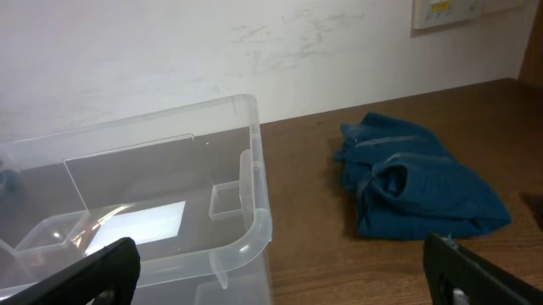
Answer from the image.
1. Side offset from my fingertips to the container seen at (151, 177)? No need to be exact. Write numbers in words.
Left: one hundred eighty-four millimetres.
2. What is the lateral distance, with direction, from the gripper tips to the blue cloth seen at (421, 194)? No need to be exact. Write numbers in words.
Right: one hundred forty-five millimetres.
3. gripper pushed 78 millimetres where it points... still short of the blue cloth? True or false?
True.
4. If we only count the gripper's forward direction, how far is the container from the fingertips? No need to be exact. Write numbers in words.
Two hundred ninety-six millimetres.
